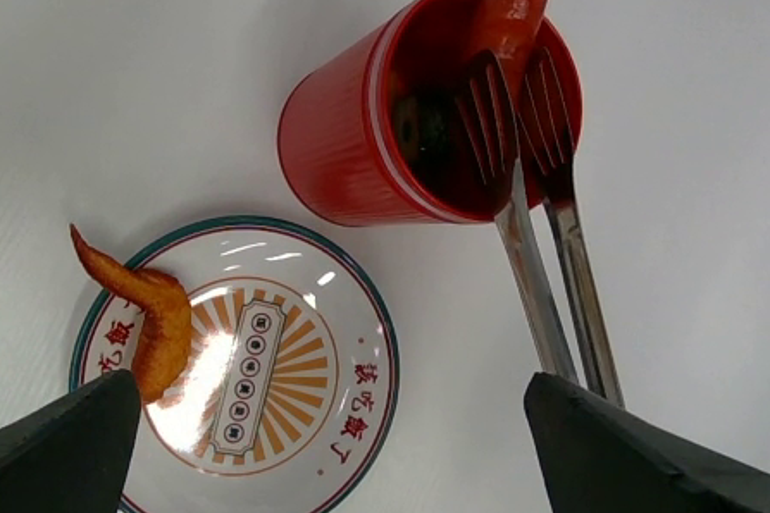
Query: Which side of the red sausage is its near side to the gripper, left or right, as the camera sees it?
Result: Left
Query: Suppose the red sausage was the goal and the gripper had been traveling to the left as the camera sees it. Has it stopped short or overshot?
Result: Overshot
